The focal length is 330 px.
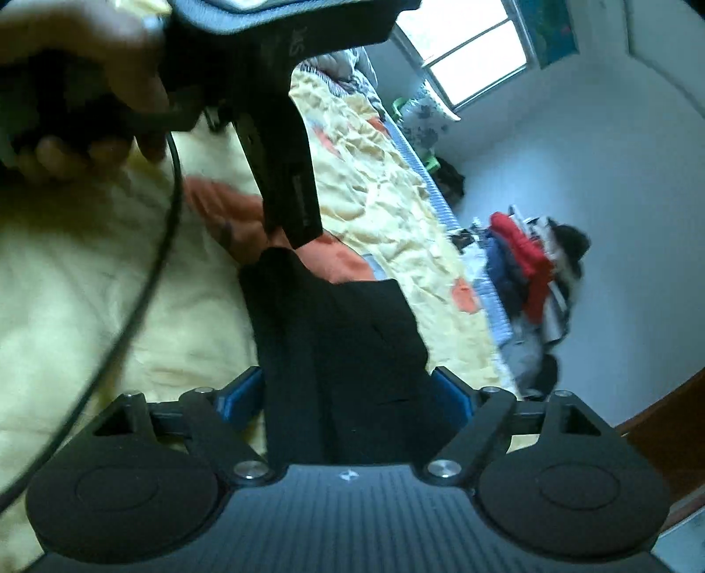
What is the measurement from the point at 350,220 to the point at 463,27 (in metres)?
2.38

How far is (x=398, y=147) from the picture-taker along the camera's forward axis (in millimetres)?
1282

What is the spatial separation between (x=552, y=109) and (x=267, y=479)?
346.6cm

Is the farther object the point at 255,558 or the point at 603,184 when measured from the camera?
the point at 603,184

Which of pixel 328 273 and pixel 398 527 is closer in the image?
pixel 398 527

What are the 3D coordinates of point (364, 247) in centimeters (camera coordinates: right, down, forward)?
(1.5, -4.9, 33.0)

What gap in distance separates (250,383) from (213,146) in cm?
18.0

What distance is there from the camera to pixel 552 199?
7.356 ft

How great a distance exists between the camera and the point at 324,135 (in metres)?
0.43

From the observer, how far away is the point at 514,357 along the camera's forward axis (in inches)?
69.65

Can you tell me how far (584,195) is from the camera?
6.824 feet

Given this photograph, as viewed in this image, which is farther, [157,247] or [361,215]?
[361,215]

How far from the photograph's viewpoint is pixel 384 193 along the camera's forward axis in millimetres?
500

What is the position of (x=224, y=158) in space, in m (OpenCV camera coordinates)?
(-0.091, -0.100, 0.212)

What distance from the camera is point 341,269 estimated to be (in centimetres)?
27.5

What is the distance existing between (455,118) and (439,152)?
0.53 m

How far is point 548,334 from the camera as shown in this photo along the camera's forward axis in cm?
181.8
